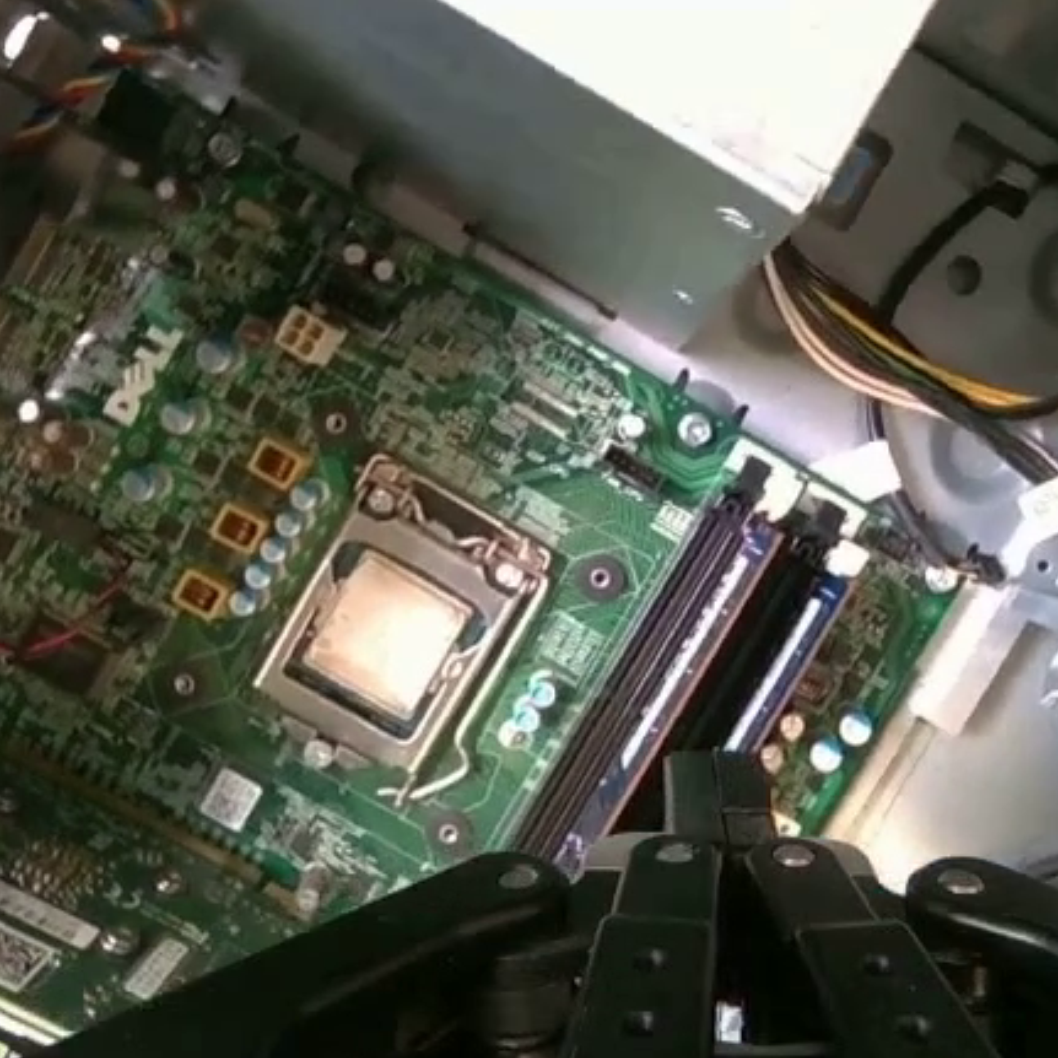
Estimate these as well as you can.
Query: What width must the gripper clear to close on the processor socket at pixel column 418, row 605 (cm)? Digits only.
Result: 5.1
